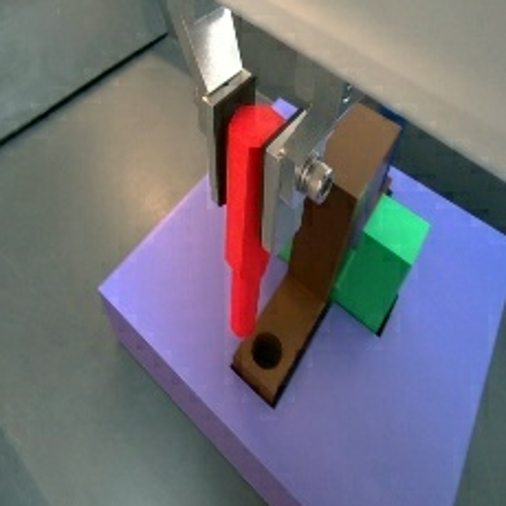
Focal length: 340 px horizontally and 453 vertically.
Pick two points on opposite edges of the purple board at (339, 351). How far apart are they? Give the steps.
Physical size ~ 24.2 cm
Edges: (228, 455), (480, 222)
Size in the image = sqrt((480 - 228)**2 + (455 - 222)**2) = 343 px
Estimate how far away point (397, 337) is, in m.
0.227
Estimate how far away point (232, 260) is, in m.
0.165
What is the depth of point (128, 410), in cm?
25.2
